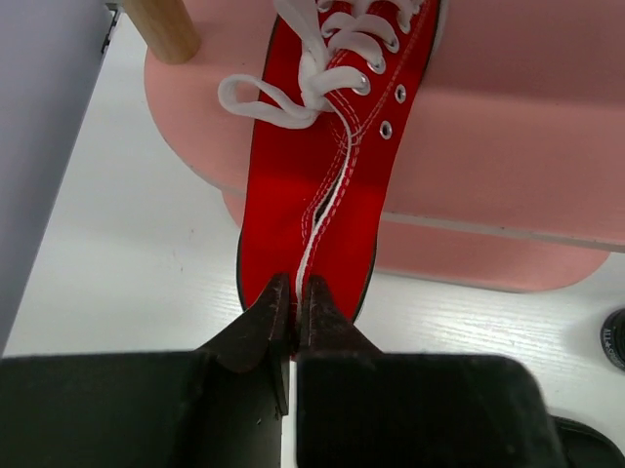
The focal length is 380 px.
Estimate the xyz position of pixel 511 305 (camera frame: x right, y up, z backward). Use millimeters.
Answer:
(195, -66, -377)

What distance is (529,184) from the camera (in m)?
0.203

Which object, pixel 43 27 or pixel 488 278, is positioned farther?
pixel 43 27

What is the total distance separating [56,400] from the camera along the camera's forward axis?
0.031 m

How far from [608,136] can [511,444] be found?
9.55 inches

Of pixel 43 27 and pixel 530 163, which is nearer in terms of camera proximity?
pixel 530 163

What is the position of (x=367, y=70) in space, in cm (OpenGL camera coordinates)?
(2.3, 7.5, -17.0)

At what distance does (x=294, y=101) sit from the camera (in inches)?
7.06

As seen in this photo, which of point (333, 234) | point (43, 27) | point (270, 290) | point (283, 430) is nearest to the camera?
point (283, 430)

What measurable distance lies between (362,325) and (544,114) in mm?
241

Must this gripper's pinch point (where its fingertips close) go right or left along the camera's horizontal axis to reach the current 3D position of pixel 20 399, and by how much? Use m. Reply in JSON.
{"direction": "left", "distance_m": 0.019}

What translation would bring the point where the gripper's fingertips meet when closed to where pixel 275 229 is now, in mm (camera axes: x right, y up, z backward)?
(-10, 20, -5)

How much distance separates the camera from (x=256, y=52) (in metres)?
0.228

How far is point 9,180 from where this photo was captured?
40.0 cm

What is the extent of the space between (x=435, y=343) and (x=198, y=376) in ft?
1.214

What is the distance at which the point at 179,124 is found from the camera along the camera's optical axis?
21.9 cm

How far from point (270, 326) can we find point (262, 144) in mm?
108

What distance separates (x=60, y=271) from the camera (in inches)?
15.87

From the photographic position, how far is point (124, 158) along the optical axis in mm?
432

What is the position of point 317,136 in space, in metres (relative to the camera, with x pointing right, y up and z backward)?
(0.001, 0.046, -0.170)

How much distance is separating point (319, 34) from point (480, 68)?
0.112m

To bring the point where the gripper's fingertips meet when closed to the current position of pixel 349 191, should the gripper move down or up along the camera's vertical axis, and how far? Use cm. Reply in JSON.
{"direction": "up", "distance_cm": 3.6}

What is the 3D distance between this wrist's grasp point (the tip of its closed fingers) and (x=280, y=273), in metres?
0.008

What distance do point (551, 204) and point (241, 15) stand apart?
21.2 cm

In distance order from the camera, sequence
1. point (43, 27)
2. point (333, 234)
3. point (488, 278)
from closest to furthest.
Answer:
point (333, 234)
point (488, 278)
point (43, 27)

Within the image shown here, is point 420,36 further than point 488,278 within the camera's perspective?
No

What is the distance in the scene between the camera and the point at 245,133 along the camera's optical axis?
214 millimetres
